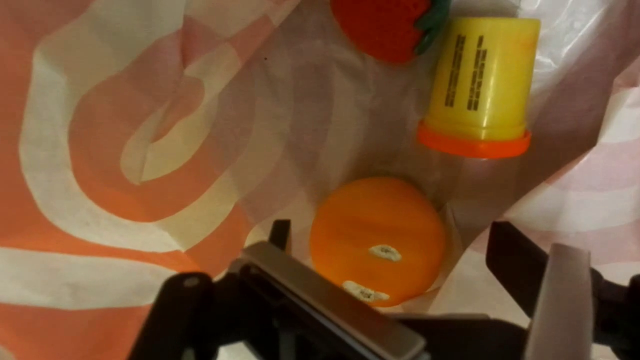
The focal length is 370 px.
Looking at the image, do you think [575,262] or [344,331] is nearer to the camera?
[344,331]

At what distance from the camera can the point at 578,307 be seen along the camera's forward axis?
9.0cm

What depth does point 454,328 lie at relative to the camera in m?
0.091

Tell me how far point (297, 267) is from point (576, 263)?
8.7 centimetres

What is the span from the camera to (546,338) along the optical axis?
3.04 inches

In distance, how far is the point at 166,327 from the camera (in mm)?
86

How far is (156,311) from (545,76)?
0.207m

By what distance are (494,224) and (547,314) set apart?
74 mm

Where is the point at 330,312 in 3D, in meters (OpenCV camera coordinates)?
(0.002, 0.030, 0.086)

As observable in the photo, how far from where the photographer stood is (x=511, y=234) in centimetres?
14.5

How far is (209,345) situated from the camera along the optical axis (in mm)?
108

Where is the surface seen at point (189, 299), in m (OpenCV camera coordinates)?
(-0.034, 0.031, 0.096)

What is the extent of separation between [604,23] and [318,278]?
0.190m

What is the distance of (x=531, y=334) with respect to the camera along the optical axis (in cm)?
8.0

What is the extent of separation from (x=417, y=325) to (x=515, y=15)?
163 mm

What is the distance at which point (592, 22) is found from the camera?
0.588 ft

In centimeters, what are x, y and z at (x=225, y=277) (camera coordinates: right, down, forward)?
(-3.0, 3.0, 11.5)

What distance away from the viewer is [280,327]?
9.5 cm
